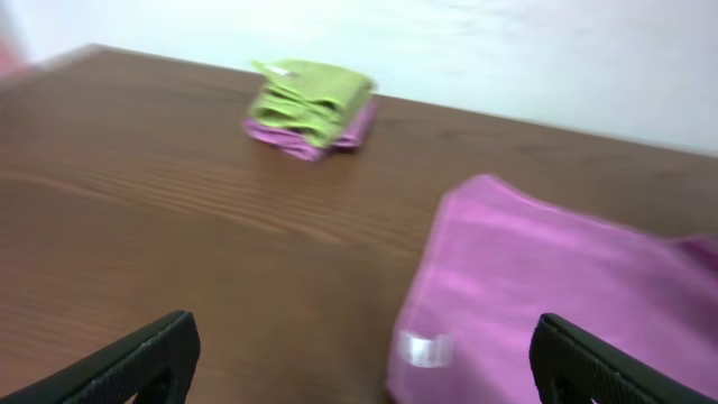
Question: Work out whether the surface at 9,107 or the surface at 56,26 is the more distant one. Reply in plain English.
Answer: That would be the surface at 56,26.

Question: How far away from the viewer does the surface at 173,61 sit, in millimeters? Reply in plain English.
Answer: Its depth is about 617 mm.

Question: Which is more close to camera, the surface at 350,342 or the surface at 118,49? Reply in plain English.
Answer: Going with the surface at 350,342.

Question: Find the real distance, not the image one, between the surface at 350,342 and the surface at 118,49. I need it in millimeters. Reply in plain English.
Answer: It's about 665 mm.

Question: So how far is the surface at 379,303 from the surface at 56,26, in millimeters? Reply in plain English.
Answer: It's about 798 mm.

